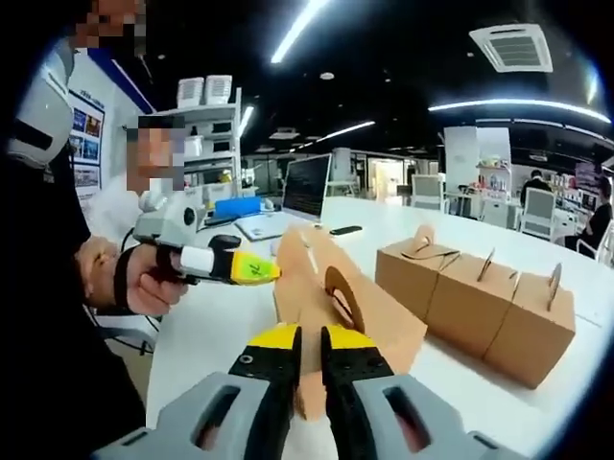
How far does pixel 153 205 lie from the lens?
0.603 feet

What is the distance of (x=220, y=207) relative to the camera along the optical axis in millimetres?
1056

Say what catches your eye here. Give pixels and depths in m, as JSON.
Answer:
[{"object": "brown paper box", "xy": [336, 297], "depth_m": 0.154}, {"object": "laptop", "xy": [305, 187], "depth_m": 0.792}, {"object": "dark phone", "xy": [345, 230], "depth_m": 0.627}, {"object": "white table", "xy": [201, 326], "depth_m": 0.227}]

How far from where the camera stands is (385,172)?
5030 mm

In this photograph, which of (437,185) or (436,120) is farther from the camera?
(436,120)

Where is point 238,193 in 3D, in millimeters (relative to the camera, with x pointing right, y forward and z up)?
(-770, 2035, 406)

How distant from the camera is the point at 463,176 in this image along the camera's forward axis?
3703 mm

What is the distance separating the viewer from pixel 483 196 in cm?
223.5

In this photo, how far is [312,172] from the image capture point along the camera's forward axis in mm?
756

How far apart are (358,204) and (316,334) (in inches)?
46.18

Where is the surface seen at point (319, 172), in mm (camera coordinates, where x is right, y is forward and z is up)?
(33, 709, 210)

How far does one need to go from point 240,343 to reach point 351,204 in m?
1.125

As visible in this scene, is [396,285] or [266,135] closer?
[396,285]

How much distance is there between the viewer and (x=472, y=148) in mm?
3330

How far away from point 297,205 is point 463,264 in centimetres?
70.3

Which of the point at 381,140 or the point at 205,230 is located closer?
the point at 205,230

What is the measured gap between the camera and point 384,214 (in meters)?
0.932

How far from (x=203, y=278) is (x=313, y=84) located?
3762mm
